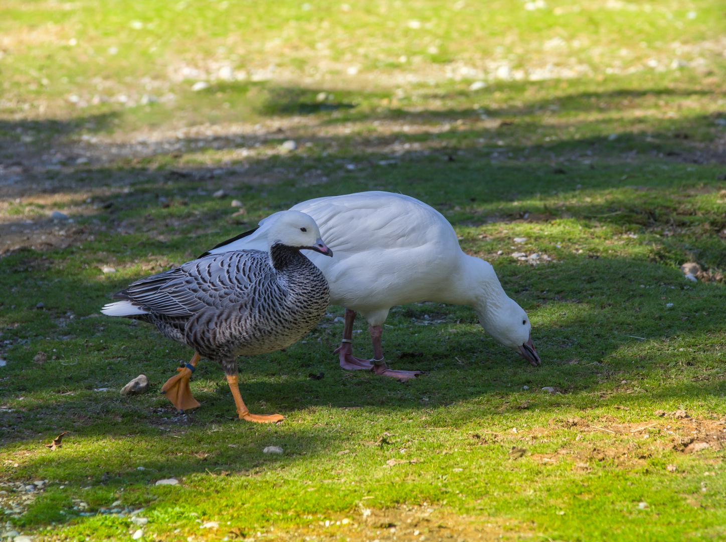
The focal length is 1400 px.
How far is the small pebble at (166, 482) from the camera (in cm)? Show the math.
Opposite edges: (155, 482), (178, 481)
Real size ~ 12.4 cm
Apparent size = sqrt((178 - 155)**2 + (482 - 481)**2) = 23 px
Depth = focal length * real size / apparent size = 1400 * 12.4 / 23 = 754.8 cm
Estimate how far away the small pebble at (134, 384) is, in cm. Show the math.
Opposite edges: (120, 395), (147, 377)
Real size ~ 22.7 cm
Apparent size = sqrt((147 - 120)**2 + (395 - 377)**2) = 32 px
Depth = focal length * real size / apparent size = 1400 * 22.7 / 32 = 993.1 cm
